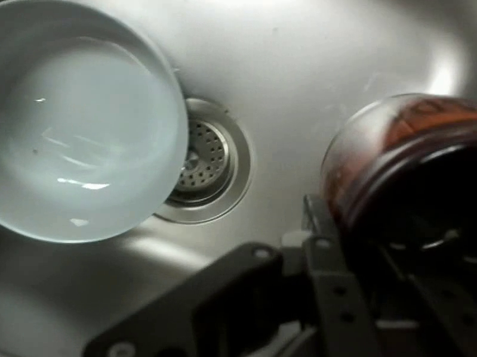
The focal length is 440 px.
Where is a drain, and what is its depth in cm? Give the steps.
Location: (212, 180)
Edge pixels: (195, 222), (226, 110)
Apparent span = √((226 − 195)² + (222 − 110)²) = 116 px
Physical span ≈ 10.9 cm
Depth = focal length × physical span / apparent span = 440 × 10.9 / 116 = 41.3 cm
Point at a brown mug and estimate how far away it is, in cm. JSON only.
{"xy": [459, 140], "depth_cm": 13.2}
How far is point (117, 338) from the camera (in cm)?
8.8
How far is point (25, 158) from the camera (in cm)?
38.0
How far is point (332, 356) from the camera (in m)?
0.076
